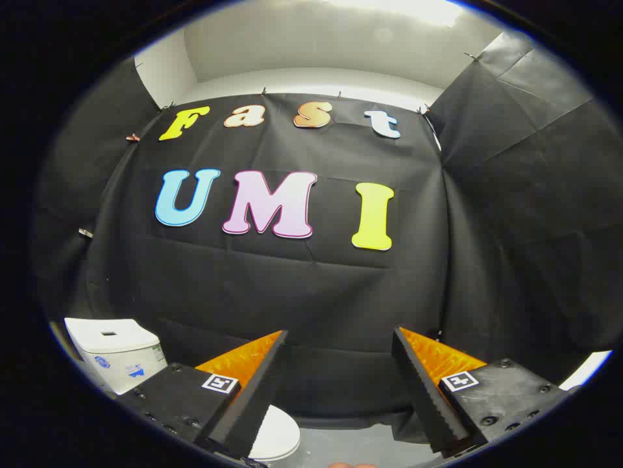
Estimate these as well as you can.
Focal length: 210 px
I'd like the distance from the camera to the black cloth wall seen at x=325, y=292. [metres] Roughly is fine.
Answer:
0.70m
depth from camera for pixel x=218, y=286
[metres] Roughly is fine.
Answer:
0.70m
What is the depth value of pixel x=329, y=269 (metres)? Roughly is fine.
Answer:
0.73m
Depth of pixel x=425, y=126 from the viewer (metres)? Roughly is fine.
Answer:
0.98m
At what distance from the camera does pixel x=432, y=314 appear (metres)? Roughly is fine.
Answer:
0.69m
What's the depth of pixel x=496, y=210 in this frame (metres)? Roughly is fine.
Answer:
0.53m
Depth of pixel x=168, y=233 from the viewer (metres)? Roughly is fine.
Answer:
0.76m
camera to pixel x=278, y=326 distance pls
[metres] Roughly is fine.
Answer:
0.66m
